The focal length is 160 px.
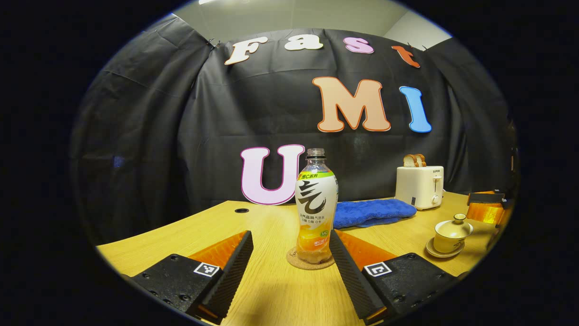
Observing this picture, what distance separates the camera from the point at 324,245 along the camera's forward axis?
0.653 ft

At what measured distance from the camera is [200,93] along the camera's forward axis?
675 millimetres

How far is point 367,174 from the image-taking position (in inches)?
25.42

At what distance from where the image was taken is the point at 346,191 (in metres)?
0.668

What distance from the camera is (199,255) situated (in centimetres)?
8.1

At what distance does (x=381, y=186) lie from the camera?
629mm

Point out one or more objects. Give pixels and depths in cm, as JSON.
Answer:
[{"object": "bottle", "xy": [316, 206], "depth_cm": 19.0}]

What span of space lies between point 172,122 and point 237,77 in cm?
45.9

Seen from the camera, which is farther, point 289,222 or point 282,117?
point 282,117

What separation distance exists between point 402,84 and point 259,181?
0.979 m

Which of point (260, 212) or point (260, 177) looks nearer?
point (260, 212)

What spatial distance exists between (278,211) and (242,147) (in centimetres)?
40.2

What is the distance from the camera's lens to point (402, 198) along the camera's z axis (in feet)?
1.592

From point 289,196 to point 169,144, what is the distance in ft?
2.141

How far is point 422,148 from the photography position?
56.4 cm

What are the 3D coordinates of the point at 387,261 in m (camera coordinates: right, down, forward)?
(0.062, 0.070, 0.062)

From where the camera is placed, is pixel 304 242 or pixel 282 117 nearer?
pixel 304 242

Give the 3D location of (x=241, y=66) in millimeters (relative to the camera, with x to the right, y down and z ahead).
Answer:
(-293, -662, 714)
